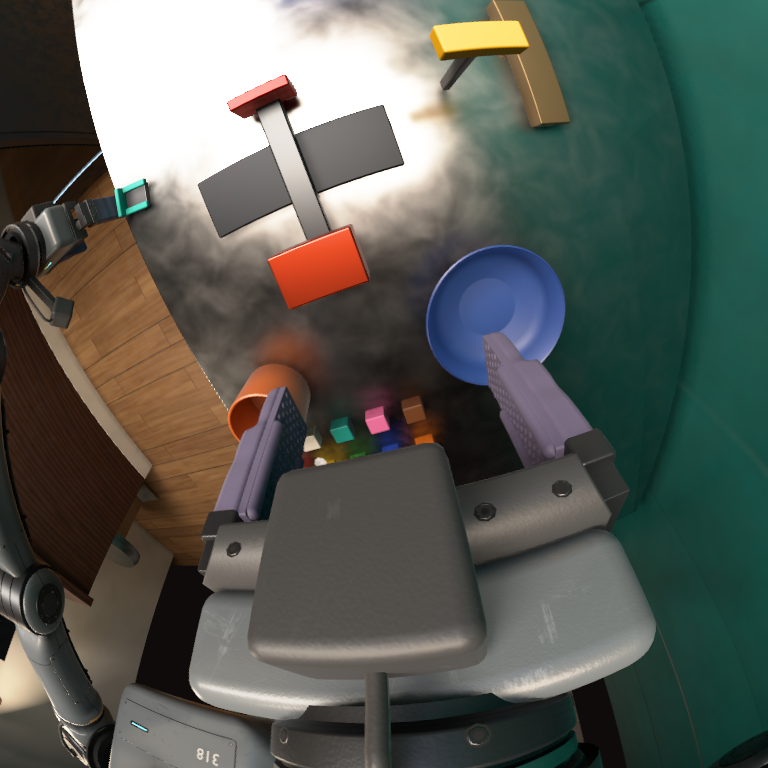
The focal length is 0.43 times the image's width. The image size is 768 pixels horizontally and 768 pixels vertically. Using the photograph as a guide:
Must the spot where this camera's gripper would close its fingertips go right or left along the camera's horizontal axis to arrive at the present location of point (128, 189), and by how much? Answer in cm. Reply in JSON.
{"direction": "left", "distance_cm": 29.6}

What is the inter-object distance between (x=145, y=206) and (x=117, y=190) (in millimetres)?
46

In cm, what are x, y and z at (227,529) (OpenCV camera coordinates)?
(-4.2, 3.9, 7.6)

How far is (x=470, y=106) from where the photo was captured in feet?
0.818

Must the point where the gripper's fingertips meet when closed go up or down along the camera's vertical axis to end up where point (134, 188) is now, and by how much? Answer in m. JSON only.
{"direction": "up", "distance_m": 0.224}

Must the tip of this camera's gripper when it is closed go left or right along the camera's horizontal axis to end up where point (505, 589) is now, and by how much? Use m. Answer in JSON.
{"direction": "right", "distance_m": 0.019}

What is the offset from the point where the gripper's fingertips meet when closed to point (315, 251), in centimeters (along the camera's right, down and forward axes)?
(-5.8, -10.8, 9.2)

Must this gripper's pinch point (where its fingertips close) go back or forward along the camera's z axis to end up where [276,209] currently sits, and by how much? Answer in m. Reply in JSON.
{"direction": "forward", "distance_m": 0.136}

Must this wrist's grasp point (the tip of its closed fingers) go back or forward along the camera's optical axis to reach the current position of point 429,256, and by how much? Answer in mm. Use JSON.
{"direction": "forward", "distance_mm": 181}

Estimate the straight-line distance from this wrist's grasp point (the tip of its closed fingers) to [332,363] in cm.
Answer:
25.5

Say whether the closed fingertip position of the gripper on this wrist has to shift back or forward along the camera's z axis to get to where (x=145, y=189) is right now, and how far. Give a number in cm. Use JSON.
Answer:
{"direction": "forward", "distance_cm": 10.4}

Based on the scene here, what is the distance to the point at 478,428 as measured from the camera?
0.469 m

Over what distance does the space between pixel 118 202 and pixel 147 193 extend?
0.038m

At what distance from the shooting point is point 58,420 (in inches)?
45.44

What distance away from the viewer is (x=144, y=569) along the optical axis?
6.679 ft

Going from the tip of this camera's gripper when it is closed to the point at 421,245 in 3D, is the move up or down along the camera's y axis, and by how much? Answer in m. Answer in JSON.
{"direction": "up", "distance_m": 0.148}

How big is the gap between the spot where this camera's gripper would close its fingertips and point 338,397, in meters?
0.279

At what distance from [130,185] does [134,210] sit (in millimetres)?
32

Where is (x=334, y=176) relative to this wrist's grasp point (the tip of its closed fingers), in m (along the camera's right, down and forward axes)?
(-0.051, -0.205, 0.123)

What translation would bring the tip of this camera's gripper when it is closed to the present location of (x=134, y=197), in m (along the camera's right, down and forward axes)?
(-0.292, -0.217, 0.106)
